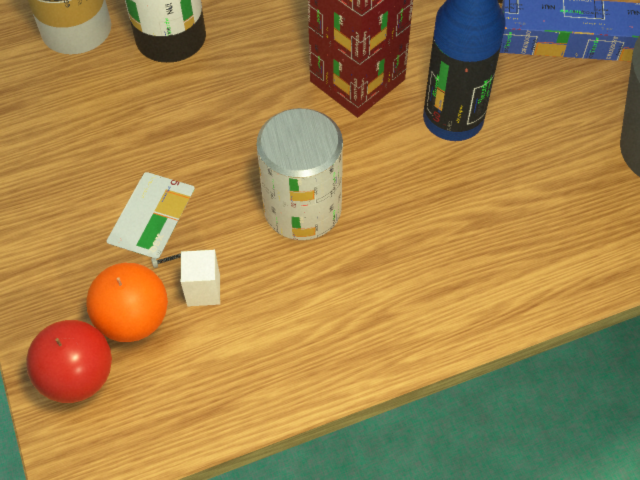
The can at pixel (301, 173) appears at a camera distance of 80 cm.
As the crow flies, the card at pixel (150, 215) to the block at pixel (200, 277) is 12 cm.
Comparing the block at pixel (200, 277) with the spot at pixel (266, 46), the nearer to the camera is the block at pixel (200, 277).
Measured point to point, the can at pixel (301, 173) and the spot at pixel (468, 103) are 20 cm apart.
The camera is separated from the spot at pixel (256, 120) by 97 cm.
